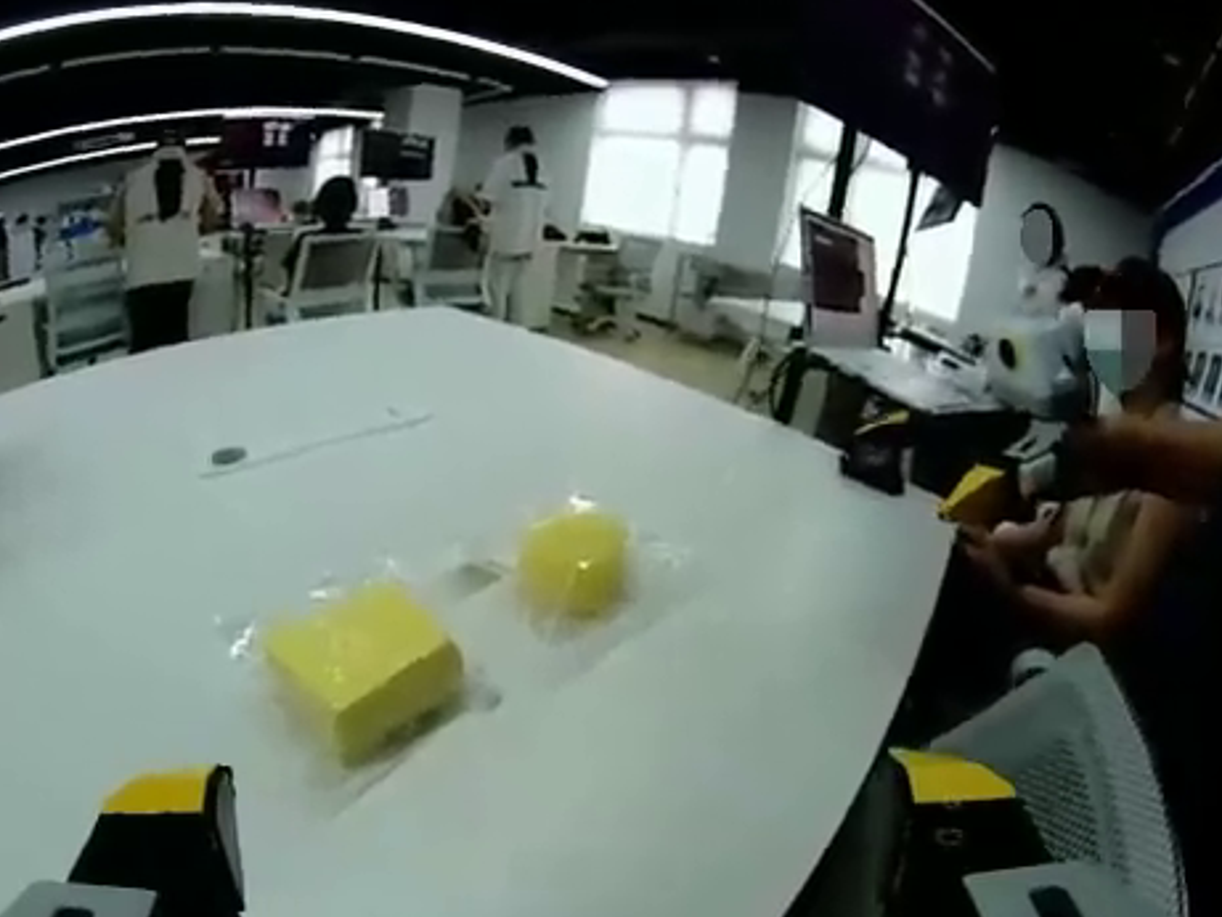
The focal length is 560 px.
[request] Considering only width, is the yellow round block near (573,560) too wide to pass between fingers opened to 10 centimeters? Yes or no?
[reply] no
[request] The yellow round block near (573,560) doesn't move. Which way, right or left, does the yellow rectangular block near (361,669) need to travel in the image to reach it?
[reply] right
